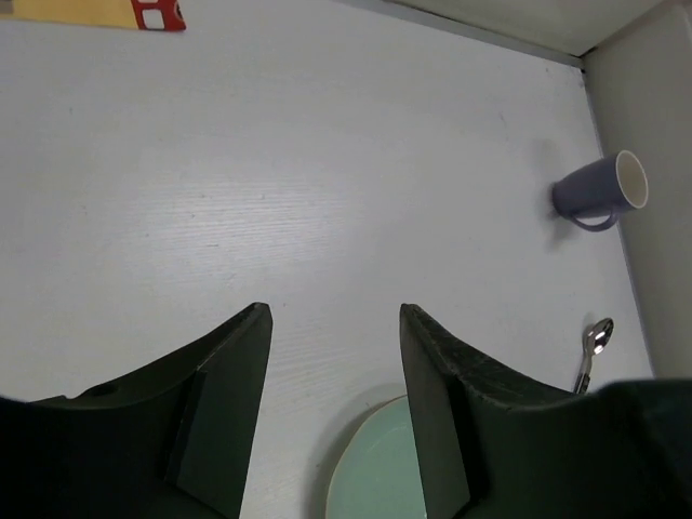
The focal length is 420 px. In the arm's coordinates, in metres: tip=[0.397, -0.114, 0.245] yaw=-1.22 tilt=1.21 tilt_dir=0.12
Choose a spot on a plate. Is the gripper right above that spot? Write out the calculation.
Plate: pixel (375, 480)
Spot straight below the gripper: (196, 347)
Offset right in the picture ~ 0.176 m
Offset up in the picture ~ -0.121 m
Picture right, in the arm's axes = (cos(yaw), sin(yaw)) = (cos(-1.22), sin(-1.22)) = (0.344, -0.939)
Picture up, in the arm's axes = (-sin(yaw), cos(yaw)) = (0.939, 0.344)
Move = offset right * picture right + offset up * picture up = 0.176 * (0.344, -0.939) + (-0.121) * (0.939, 0.344) = (-0.053, -0.207) m
Target = tip + move = (0.397, -0.114) + (-0.053, -0.207) = (0.344, -0.321) m
Length of the move = sqrt((-0.053)**2 + (-0.207)**2) = 0.214 m
Lined up (within 0.02 m)? 0.214 >= 0.02, so no
